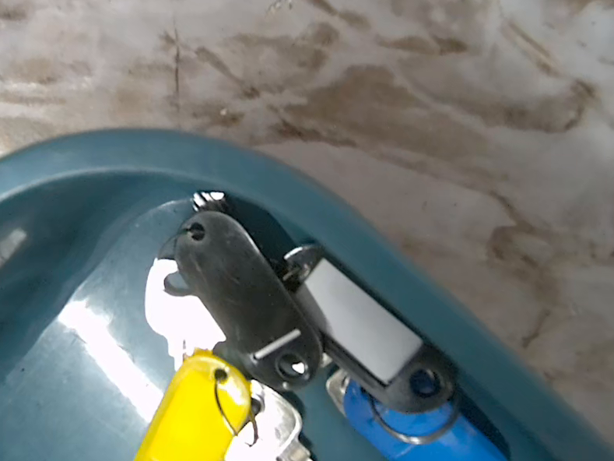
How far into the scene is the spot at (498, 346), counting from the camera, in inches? Depth: 3.0 in.
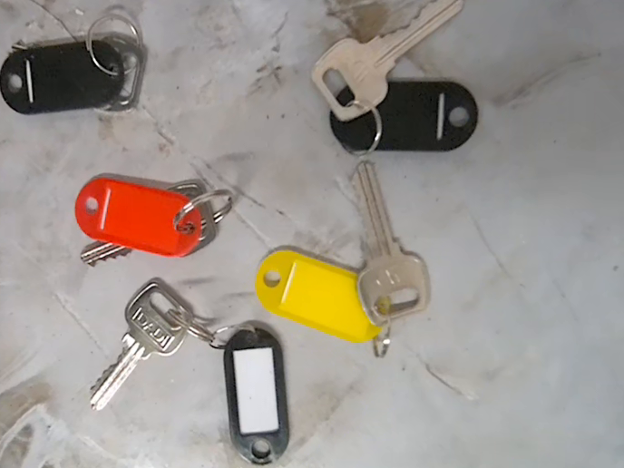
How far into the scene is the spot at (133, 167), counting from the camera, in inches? Depth: 8.8 in.
